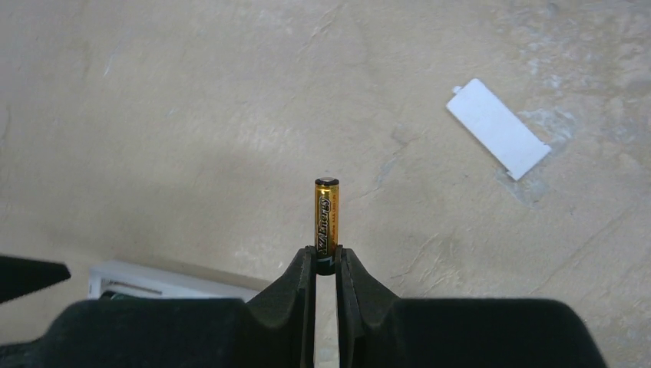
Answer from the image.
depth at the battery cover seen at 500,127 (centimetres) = 19.4
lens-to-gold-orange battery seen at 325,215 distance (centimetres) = 13.9
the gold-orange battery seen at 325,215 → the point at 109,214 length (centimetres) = 19.0
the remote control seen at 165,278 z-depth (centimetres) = 22.4
